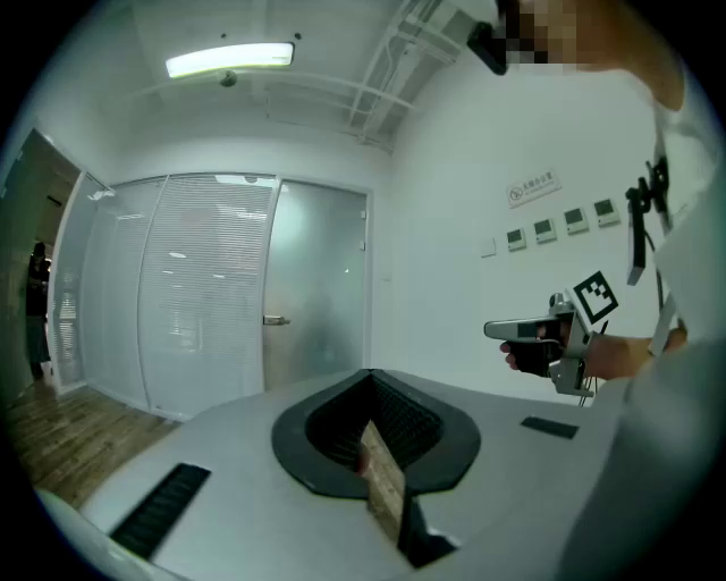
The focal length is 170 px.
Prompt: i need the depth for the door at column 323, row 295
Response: 1.36 m.

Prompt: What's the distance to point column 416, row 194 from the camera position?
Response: 1.25 m.

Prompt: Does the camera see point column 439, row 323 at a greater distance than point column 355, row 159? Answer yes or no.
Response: No.

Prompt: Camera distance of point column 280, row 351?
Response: 1.23 m.

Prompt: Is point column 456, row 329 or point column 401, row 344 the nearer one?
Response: Point column 456, row 329.

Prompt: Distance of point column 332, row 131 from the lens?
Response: 1.41 m.

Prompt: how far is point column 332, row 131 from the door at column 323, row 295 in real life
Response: 1.73 m.

